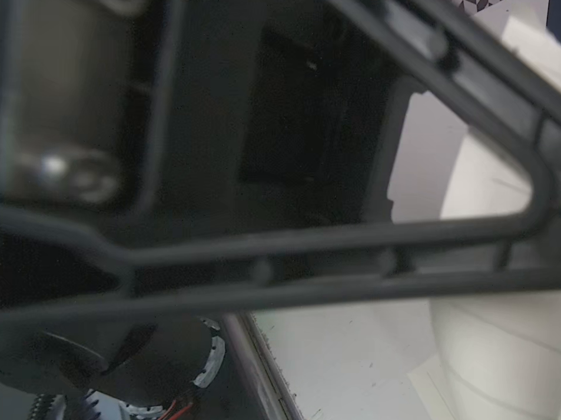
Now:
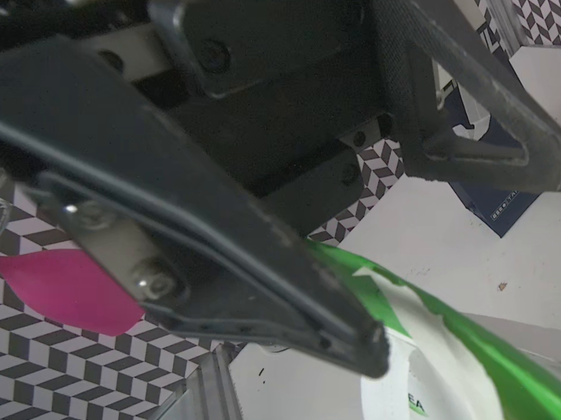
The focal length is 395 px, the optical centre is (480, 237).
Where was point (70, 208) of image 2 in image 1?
moved
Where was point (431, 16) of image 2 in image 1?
moved
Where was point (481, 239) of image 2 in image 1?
out of view
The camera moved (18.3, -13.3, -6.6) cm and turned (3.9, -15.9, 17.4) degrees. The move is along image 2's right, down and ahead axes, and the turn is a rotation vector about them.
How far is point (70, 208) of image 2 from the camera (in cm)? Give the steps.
Same point in image 1: it moved, so can't triangulate
Estimated depth ≈ 8.2 cm
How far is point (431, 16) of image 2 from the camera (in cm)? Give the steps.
Same point in image 1: it moved, so can't triangulate
Estimated depth ≈ 10.7 cm
